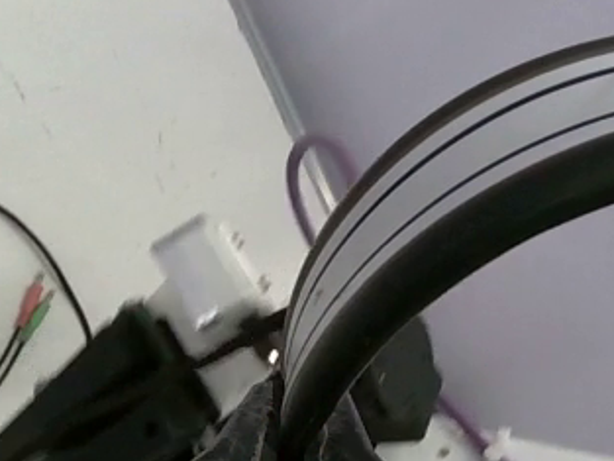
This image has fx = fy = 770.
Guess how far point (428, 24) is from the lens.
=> 774 mm
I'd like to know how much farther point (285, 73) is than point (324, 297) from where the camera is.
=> 775 mm
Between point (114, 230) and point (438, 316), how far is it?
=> 392 mm
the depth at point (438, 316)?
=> 858 mm
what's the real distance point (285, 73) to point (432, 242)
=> 813 mm
